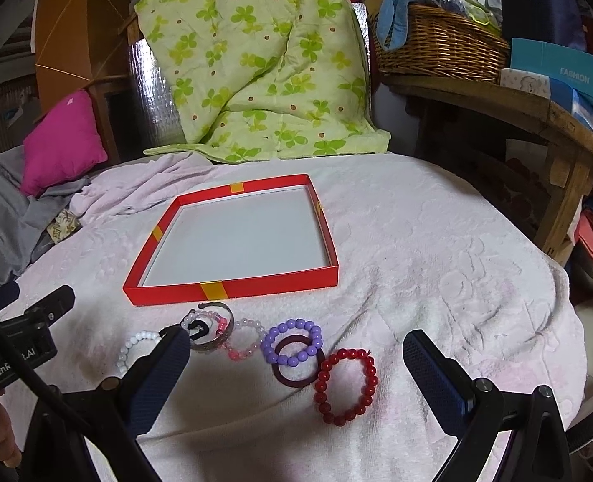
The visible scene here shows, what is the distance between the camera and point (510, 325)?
0.665 feet

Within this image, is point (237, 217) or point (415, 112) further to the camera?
point (415, 112)

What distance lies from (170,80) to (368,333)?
1097 millimetres

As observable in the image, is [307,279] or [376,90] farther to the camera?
[376,90]

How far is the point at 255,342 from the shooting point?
0.231 m

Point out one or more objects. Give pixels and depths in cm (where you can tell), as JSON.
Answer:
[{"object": "dark bangle", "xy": [297, 367]}, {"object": "blanket", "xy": [437, 277], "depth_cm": 28.3}, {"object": "red tray", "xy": [232, 288], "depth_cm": 27.0}, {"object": "purple bracelet", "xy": [292, 342]}]

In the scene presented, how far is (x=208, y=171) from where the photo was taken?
0.664 metres

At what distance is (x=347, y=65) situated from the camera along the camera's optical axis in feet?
2.600

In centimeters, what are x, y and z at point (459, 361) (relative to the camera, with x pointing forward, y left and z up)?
(18.9, -15.6, -11.2)

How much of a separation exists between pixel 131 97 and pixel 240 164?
2.460 feet

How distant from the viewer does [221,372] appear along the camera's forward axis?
0.680 feet

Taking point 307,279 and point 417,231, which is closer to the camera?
point 307,279

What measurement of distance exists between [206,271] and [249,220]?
123 millimetres

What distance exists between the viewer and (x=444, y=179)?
0.532m

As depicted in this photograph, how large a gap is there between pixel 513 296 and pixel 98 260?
2.187 ft

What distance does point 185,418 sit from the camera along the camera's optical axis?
0.168 m

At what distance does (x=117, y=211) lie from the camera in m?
0.582

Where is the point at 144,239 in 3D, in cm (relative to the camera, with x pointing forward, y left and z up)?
(41.9, 28.3, 0.6)
